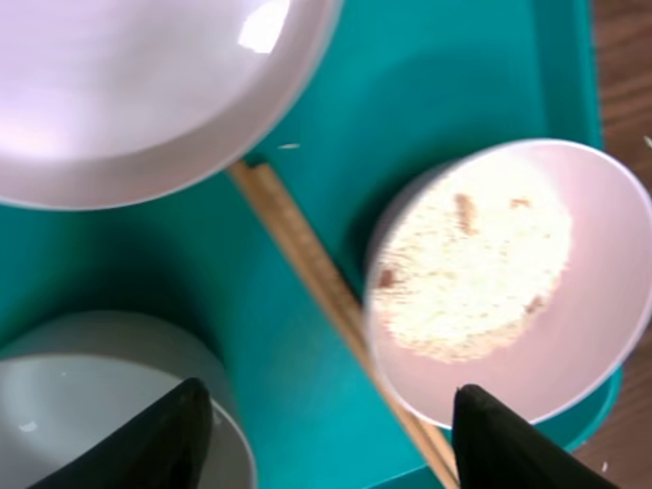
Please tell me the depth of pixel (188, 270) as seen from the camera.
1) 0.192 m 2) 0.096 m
1
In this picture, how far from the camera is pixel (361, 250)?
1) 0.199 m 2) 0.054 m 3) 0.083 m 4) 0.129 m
1
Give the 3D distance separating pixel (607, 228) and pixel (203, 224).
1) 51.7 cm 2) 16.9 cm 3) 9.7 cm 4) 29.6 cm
2
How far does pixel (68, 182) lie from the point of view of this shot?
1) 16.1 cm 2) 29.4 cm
1
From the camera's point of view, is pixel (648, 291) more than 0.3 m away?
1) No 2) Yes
1
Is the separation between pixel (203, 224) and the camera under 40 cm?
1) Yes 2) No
1
